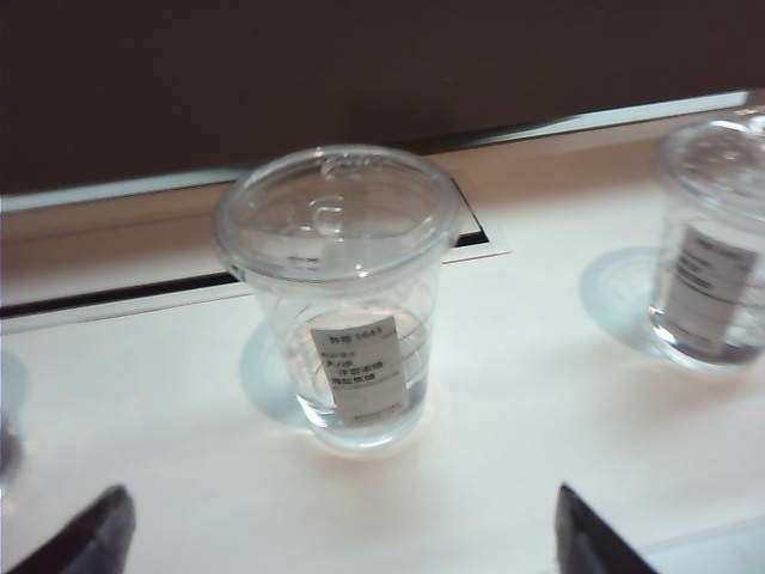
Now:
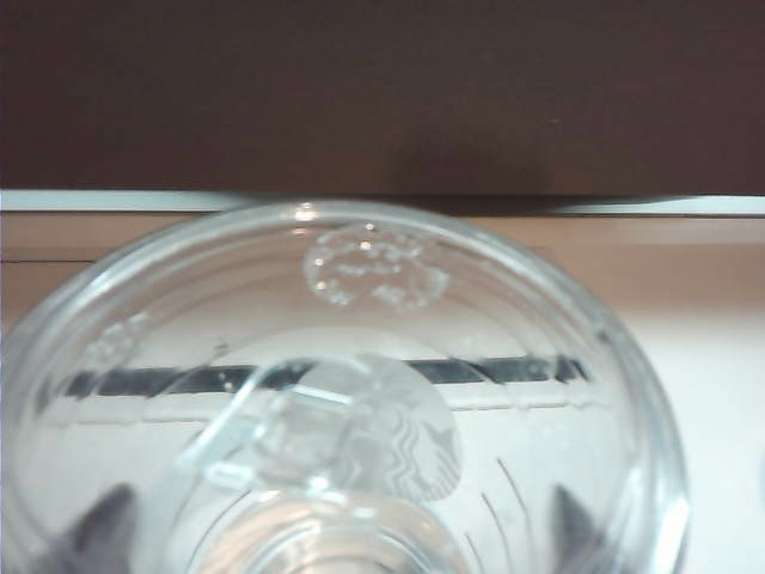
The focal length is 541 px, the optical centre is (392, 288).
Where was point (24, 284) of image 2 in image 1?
[110, 243]
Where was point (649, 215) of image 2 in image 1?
[539, 137]
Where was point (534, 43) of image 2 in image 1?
[420, 29]
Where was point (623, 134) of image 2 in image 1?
[499, 81]
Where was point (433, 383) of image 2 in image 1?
[382, 261]
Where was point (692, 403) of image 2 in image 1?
[546, 248]
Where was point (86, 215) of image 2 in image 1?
[136, 197]
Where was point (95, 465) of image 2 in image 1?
[186, 326]
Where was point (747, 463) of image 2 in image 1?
[575, 274]
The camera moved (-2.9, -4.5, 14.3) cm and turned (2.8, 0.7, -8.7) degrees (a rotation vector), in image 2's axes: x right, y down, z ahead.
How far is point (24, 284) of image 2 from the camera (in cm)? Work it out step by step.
Same point in image 1: (110, 243)
Lens distortion: small
With the camera's turn undone = (110, 243) rotated by (-2.8, -0.7, 8.7) degrees = (111, 227)
Shift in x = 111 − 24 = 87 px
Pixels from centre = 111 − 392 = -281 px
Depth = (focal length × move right − pixels from centre × move ahead) / shift = (541 × (-2.9) − (-281) × 14.3) / 87 = (-1568.9 − (-4018.3)) / 87 = 2449.4 / 87 = 28.2 cm
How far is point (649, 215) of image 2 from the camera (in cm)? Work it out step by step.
Same point in image 1: (539, 137)
Lens distortion: small
With the camera's turn undone = (539, 137) rotated by (-2.8, -0.7, 8.7) degrees = (549, 188)
Shift in x = 549 − 649 = -100 px
Pixels from centre = 549 − 392 = 157 px
Depth = (focal length × move right − pixels from centre × move ahead) / shift = (541 × (-2.9) − 157 × 14.3) / (-100) = (-1568.9 − 2245.1) / (-100) = -3814 / (-100) = 38.1 cm
